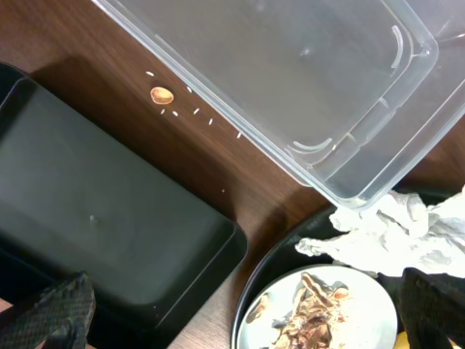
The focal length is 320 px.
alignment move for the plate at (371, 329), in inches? 5.7 inches to the right and 10.0 inches down
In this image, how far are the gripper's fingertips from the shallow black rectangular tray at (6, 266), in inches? approx. 13.0 inches
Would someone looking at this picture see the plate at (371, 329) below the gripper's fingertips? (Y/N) Y
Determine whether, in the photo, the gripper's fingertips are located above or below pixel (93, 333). above
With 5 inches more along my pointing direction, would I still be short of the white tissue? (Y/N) Y
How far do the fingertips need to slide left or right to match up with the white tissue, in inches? 6.3 inches to the right
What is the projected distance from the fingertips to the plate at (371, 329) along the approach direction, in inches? approx. 7.1 inches
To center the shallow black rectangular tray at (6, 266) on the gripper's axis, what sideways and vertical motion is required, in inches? 9.6 inches to the left and 5.8 inches down
